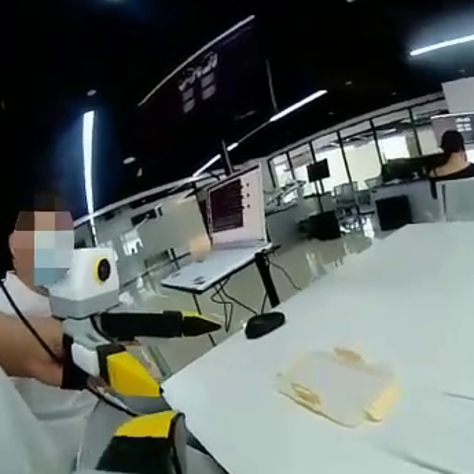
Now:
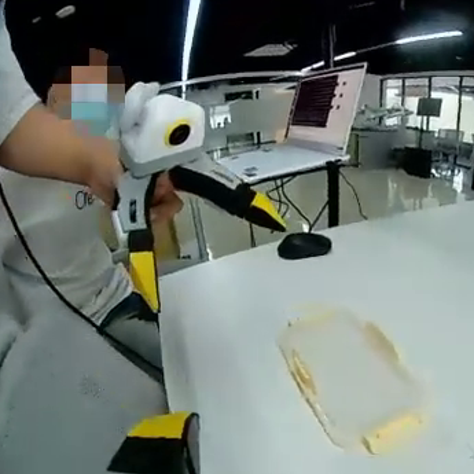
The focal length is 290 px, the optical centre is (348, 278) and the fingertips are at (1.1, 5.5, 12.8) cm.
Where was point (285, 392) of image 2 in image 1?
[296, 414]
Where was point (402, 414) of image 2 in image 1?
[385, 388]
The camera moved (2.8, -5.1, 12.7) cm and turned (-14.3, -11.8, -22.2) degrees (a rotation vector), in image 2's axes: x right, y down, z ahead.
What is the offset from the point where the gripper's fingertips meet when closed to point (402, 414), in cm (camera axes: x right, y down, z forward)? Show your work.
In image 1: (385, 388)
Lens distortion: noticeable, but triangulation still works here
With the camera's turn undone = (385, 388) rotated by (14.3, 11.8, 22.2) degrees = (412, 331)
Shift in y = 331 - 414 = -83 px
Pixels from centre = 331 - 278 = 53 px
Depth = (focal length * move down - pixels from centre * move ahead) / shift = (290 * (-5.1) - 53 * 12.7) / (-83) = (-1479 - 673.1) / (-83) = -2152.1 / (-83) = 25.9 cm
Right of the camera ≈ 5.3 cm
Down from the camera ≈ 13.3 cm
Offset = (right, down, depth) - fingertips = (5.3, 13.3, 25.9) - (1.1, 5.5, 12.8) = (4.2, 7.8, 13.1) cm
Would closing now pinch that exact spot? no
